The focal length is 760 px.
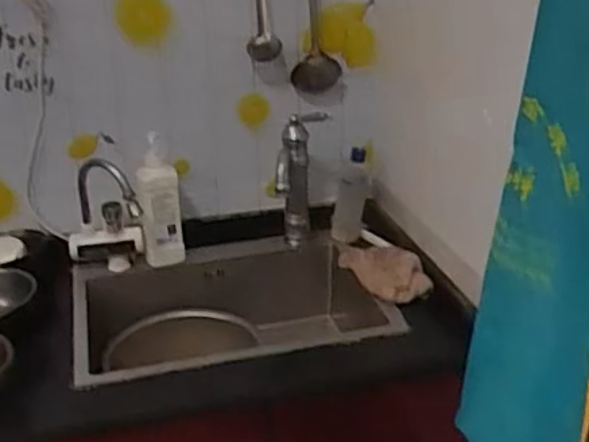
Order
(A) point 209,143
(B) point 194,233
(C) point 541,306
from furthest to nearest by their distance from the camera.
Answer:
(B) point 194,233
(A) point 209,143
(C) point 541,306

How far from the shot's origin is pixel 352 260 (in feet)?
5.068

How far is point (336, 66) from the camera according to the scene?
5.100ft

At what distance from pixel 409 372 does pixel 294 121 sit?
0.559 m

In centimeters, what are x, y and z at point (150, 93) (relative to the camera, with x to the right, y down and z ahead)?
(-29.1, -25.7, 152.2)

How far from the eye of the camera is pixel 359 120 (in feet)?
5.978

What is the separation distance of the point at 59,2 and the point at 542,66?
2.921 ft

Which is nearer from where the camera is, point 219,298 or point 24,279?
point 24,279

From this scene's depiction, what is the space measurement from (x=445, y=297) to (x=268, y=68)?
0.568 m

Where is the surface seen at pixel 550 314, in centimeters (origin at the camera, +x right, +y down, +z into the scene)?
(31.1, 11.4, 94.0)

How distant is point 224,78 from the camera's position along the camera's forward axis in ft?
5.007

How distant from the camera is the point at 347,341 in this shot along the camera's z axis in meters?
1.372

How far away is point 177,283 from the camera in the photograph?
159.2 cm

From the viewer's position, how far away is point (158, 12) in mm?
1454

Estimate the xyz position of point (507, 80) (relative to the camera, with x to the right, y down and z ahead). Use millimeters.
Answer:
(430, -285, 1559)

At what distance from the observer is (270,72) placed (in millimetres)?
1534

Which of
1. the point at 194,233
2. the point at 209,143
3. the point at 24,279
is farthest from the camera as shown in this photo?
the point at 194,233

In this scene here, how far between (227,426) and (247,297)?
0.283 metres

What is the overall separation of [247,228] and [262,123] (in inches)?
10.38

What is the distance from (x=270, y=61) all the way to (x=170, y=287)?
1.682 ft

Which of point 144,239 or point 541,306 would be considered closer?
point 541,306

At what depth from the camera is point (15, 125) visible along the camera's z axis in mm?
1486

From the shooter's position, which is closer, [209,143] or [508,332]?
[508,332]
